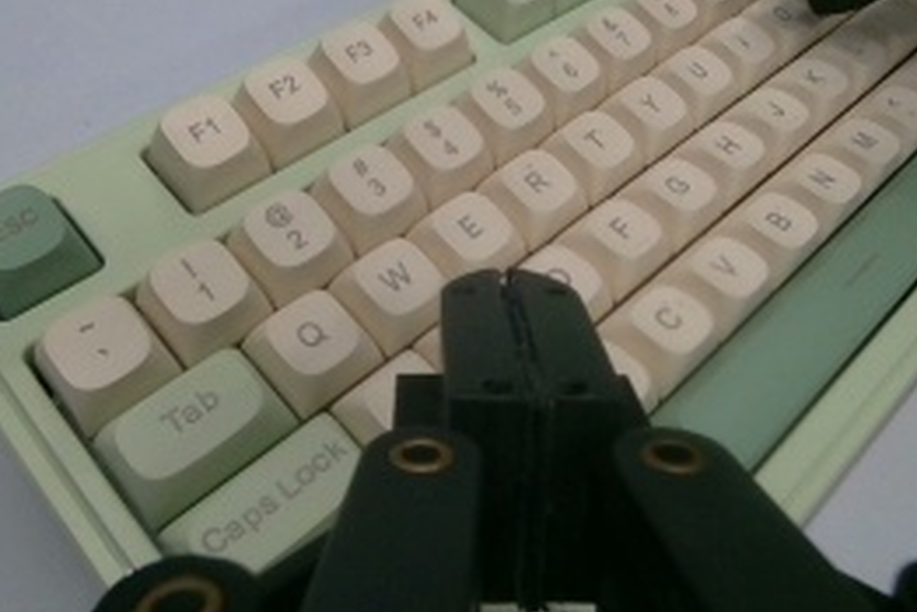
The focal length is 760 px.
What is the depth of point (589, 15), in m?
0.19
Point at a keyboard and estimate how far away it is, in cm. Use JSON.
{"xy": [596, 117], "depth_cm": 16.6}
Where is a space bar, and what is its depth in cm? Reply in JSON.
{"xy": [740, 403], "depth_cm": 13.3}
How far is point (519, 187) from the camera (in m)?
0.15
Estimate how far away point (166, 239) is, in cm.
14.2
